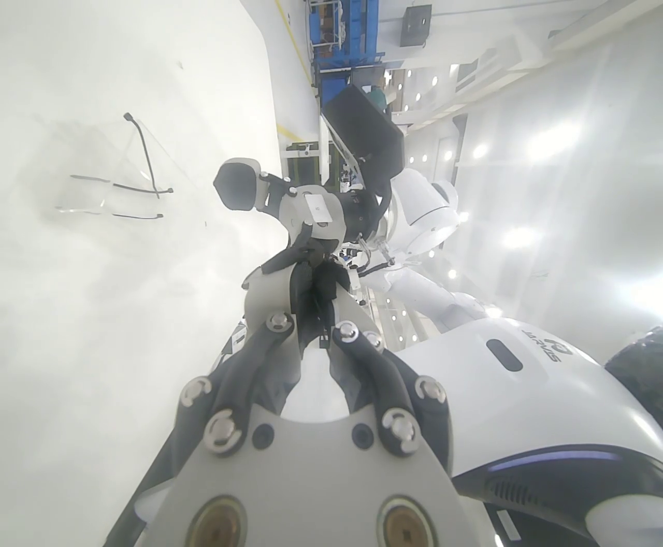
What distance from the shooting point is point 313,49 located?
437.3cm

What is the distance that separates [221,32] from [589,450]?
832 millimetres

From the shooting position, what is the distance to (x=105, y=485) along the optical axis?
20.9 cm

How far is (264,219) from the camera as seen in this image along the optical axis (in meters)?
0.630

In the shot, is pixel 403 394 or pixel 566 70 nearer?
pixel 403 394

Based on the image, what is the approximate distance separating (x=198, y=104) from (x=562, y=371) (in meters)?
0.668

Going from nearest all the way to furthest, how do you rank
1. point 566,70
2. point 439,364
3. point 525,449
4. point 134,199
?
point 134,199, point 525,449, point 439,364, point 566,70

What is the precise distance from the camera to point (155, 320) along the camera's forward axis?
26.4 centimetres

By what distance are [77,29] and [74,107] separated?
0.221ft

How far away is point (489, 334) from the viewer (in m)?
0.432

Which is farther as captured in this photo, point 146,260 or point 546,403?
point 546,403

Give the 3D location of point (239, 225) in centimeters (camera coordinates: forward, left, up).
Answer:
(47.1, 16.3, 9.4)

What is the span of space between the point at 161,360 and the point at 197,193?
9.09 inches

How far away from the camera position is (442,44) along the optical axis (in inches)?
157.13

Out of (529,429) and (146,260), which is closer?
(146,260)

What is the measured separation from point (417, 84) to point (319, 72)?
8.488 ft

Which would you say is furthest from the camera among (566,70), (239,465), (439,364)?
(566,70)

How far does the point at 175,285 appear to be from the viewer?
0.295 metres

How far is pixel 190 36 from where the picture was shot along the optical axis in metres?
0.331

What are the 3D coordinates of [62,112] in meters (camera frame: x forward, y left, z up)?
(0.179, 0.199, 0.124)

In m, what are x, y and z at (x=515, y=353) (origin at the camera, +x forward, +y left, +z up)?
(0.379, -0.323, -0.133)

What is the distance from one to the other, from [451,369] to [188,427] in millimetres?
456

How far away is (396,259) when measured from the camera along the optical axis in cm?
32.7
